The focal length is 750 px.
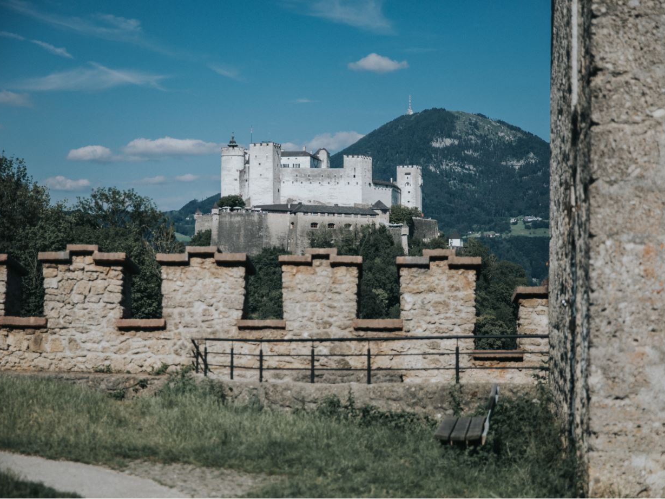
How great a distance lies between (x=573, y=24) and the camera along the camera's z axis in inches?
240

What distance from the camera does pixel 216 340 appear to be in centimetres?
895

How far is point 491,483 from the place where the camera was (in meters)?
5.97

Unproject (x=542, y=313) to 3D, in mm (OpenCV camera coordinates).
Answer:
(2549, 779, 9144)

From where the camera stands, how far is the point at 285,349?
9.34 m

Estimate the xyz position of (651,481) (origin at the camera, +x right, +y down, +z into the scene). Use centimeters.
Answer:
(232, 169, 549)

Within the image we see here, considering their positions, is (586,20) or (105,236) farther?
(105,236)

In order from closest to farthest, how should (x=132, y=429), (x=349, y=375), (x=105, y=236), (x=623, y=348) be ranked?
(x=623, y=348)
(x=132, y=429)
(x=349, y=375)
(x=105, y=236)

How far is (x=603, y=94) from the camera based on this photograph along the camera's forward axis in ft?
18.4

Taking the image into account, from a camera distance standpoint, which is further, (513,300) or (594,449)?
(513,300)

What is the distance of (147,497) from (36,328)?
4.71m

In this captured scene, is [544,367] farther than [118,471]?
Yes

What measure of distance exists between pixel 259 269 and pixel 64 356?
221ft

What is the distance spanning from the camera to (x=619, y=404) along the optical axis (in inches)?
216

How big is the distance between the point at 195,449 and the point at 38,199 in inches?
1736

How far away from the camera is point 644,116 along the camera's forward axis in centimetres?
555

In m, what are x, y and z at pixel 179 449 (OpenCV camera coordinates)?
(-1.30, 1.70, 6.40)

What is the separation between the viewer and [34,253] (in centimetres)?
3941

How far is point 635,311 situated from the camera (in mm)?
5484

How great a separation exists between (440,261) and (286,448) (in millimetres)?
3471

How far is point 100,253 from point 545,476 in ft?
19.2

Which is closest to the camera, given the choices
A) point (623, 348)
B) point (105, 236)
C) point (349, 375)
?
point (623, 348)

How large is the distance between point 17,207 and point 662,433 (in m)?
45.8
